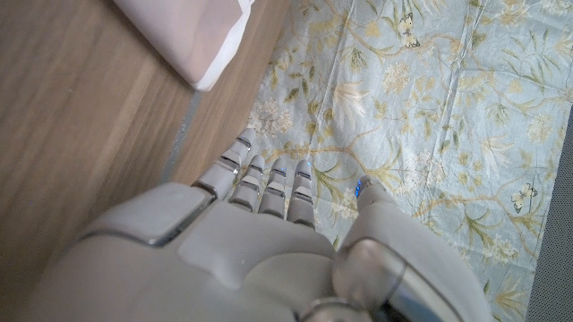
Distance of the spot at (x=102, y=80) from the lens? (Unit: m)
0.120
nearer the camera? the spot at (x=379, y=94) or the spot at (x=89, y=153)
spot at (x=89, y=153)
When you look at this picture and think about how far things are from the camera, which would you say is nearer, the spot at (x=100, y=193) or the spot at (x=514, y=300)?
spot at (x=100, y=193)
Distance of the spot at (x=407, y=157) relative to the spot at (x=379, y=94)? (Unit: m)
0.169
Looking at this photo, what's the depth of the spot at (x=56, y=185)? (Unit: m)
0.114
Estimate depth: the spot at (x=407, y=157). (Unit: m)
0.516
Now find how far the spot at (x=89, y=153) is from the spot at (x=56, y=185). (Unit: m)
0.023
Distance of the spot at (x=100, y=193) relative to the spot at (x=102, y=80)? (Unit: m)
0.075
